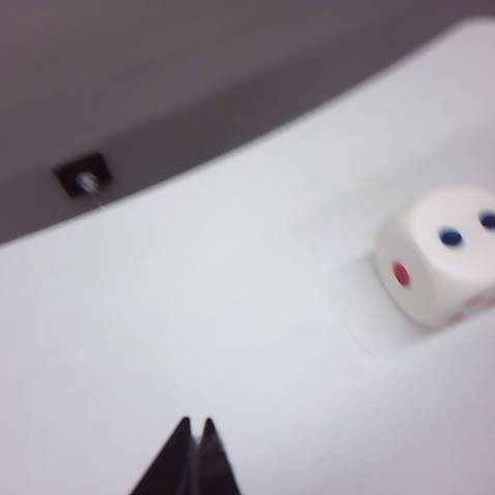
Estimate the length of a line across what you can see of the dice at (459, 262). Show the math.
Real size ≈ 8.4 cm
Opposite edges: (422, 196), (483, 304)
Apparent size = √((483 − 422)² + (304 − 196)²) = 124 px
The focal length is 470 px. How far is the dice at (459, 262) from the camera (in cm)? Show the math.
Depth = focal length × real size ÷ apparent size = 470 × 8.4 ÷ 124 = 31.8 cm
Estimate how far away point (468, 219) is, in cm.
31.7
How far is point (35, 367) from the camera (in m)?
0.364
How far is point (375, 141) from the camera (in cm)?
46.4
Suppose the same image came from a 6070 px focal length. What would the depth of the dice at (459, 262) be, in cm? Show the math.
Depth = focal length × real size ÷ apparent size = 6070 × 8.4 ÷ 124 = 411.2 cm
